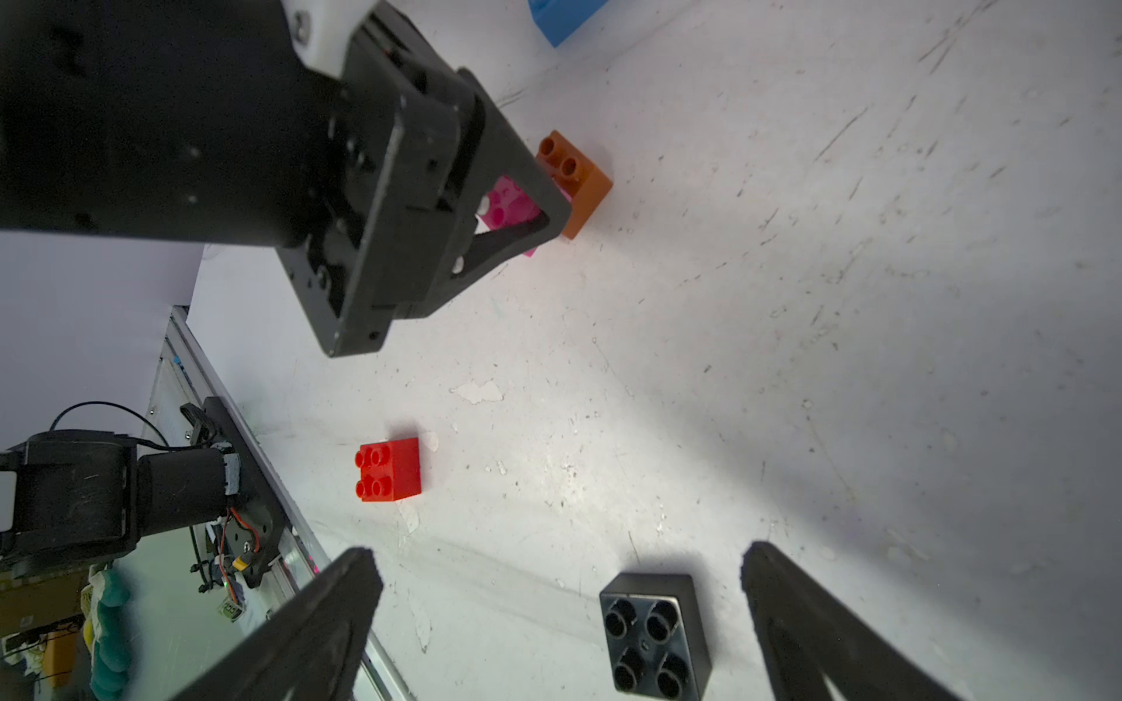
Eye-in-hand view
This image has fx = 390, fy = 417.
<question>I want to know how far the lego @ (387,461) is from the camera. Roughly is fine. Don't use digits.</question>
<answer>nine inches</answer>
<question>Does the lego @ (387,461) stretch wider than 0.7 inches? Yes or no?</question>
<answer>yes</answer>
